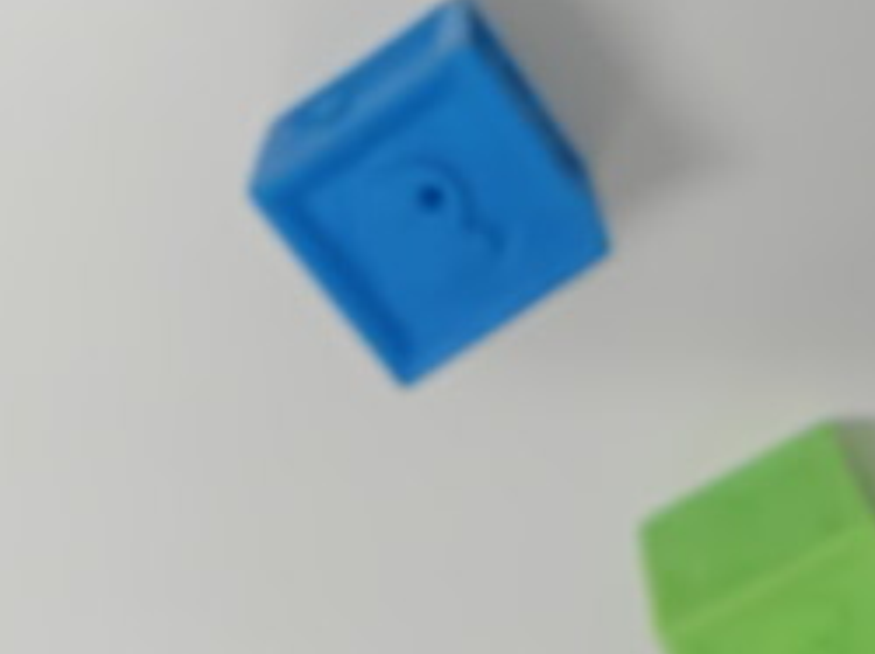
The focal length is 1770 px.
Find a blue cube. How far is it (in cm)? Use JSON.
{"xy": [421, 183], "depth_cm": 35.1}
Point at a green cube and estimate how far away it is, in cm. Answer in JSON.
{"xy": [803, 627], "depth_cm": 38.7}
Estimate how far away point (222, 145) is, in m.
0.398
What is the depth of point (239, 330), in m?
0.413
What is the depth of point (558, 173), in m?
0.352
